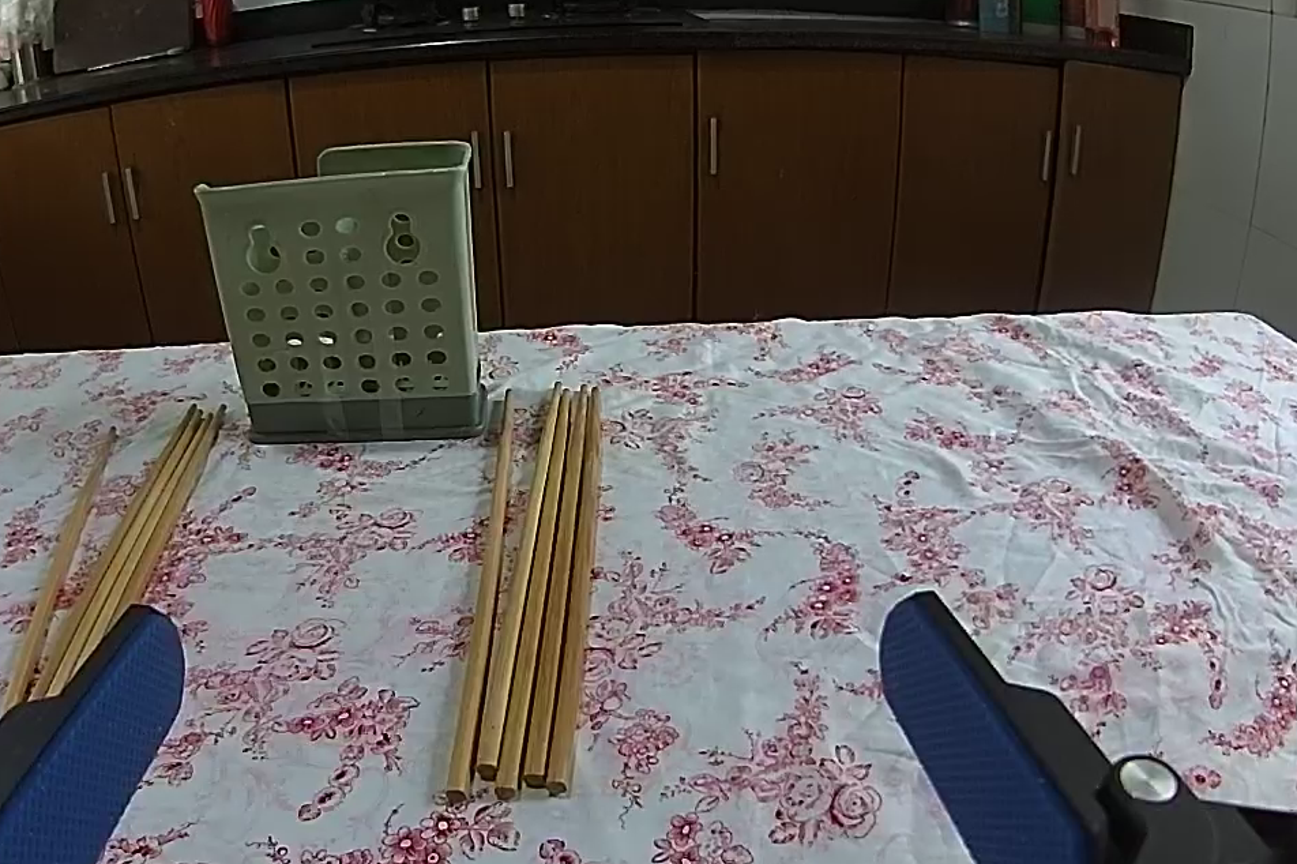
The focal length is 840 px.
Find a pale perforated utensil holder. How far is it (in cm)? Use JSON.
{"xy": [342, 271], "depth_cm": 39.5}
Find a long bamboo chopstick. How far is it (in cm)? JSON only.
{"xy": [502, 461], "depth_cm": 40.2}
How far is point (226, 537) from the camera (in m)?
0.361
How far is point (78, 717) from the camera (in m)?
0.083
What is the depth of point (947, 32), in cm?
150.5
